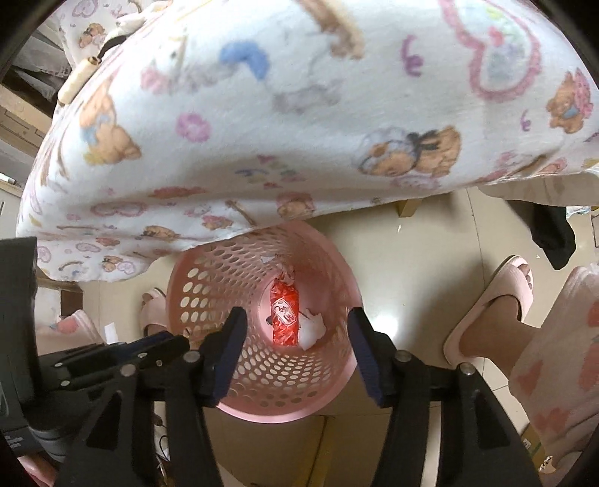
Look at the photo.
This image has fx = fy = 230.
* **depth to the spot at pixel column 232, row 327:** 0.098 meters
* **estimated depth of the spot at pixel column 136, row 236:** 0.134 meters
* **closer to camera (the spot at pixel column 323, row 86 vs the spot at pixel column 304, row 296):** The spot at pixel column 323, row 86
